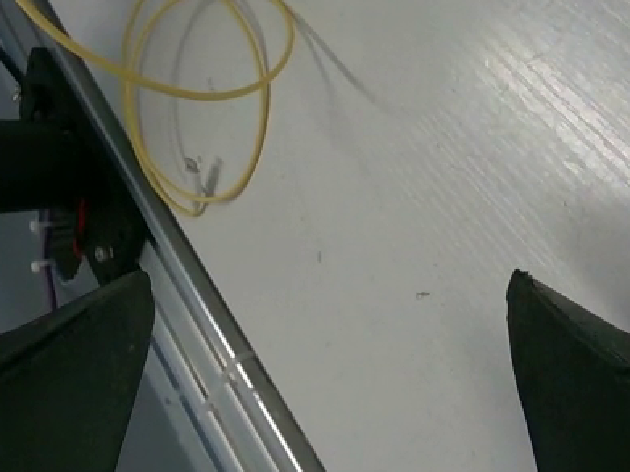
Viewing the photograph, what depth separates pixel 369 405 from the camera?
270mm

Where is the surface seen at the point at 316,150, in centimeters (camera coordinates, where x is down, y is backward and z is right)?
(-3.7, -27.5, 0.1)

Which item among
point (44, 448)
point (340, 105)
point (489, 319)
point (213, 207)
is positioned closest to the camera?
point (44, 448)

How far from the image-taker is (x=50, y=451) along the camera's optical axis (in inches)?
4.10

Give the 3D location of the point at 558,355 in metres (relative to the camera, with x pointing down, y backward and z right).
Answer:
(0.021, -0.109, 0.042)

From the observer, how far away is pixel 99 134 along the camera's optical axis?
42.6 centimetres

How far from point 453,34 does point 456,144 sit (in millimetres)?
38

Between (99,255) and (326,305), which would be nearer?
(326,305)

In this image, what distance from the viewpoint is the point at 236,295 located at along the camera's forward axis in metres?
0.335

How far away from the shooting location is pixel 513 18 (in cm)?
19.7

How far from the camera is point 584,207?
18.7cm

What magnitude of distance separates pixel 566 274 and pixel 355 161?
0.099 meters

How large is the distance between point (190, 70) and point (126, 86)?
0.241ft

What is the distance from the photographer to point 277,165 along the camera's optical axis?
297mm

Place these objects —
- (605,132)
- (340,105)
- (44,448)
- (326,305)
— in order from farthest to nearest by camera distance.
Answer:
1. (326,305)
2. (340,105)
3. (605,132)
4. (44,448)

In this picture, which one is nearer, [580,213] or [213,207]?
[580,213]

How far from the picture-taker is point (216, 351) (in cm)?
35.4

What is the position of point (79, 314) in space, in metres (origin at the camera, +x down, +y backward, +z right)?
(0.014, -0.117, -0.042)

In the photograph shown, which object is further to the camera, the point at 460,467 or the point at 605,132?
the point at 460,467

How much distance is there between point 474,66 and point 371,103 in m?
0.049

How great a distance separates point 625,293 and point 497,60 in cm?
8.4

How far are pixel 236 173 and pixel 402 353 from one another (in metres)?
0.129

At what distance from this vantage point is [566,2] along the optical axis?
0.183 meters
